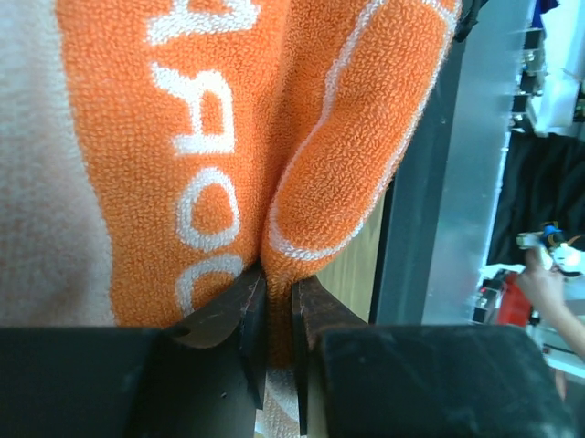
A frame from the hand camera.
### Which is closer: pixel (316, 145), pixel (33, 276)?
Pixel (33, 276).

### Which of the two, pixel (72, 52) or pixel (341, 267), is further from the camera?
Pixel (341, 267).

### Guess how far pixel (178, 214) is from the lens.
0.103m.

